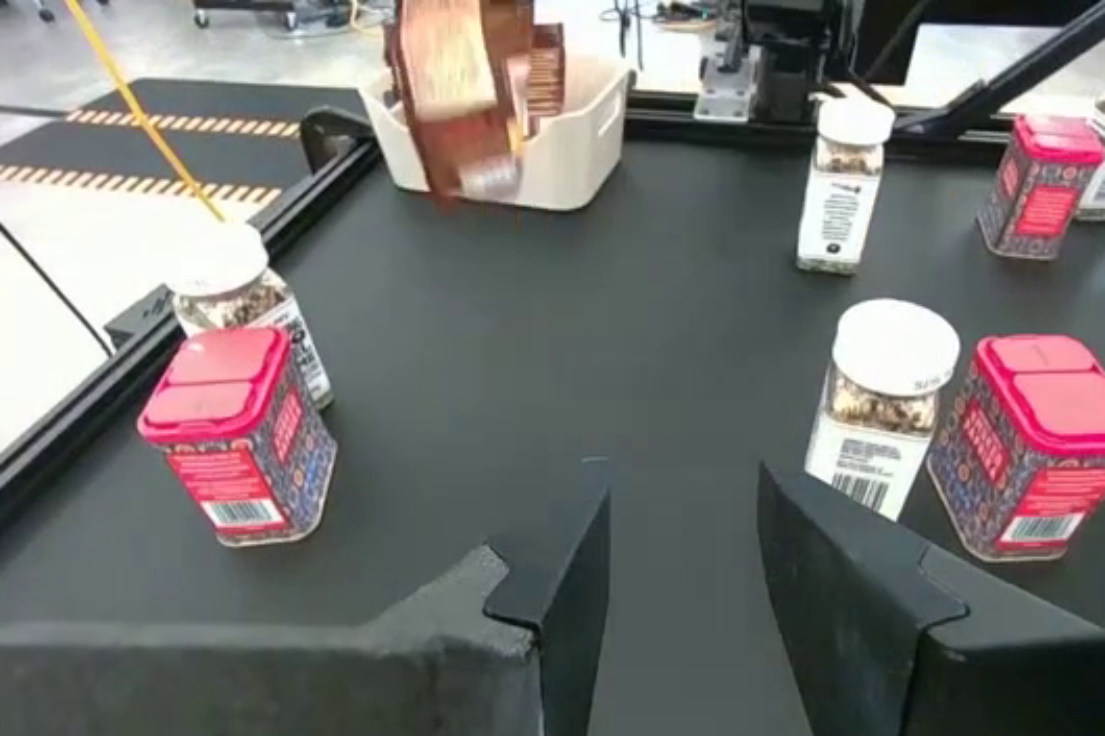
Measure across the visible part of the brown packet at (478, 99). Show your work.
Actual span ≈ 5.5 cm
Opposite edges: (401, 99), (524, 99)
Span in the image = 524 − 401 = 123 px
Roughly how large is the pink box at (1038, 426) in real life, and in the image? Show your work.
Actual span ≈ 9.4 cm
Opposite edges: (958, 529), (1093, 356)
Span in the image = √((1093 − 958)² + (529 − 356)²) = 219 px
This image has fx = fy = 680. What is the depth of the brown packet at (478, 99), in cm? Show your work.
Depth = focal length × actual span / span in the image = 680 × 5.5 / 123 = 30.4 cm
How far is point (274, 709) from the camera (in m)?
0.035
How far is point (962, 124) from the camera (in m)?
0.589
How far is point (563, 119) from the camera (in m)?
0.487
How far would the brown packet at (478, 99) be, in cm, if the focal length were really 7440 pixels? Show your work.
Depth = focal length × actual span / span in the image = 7440 × 5.5 / 123 = 332.7 cm
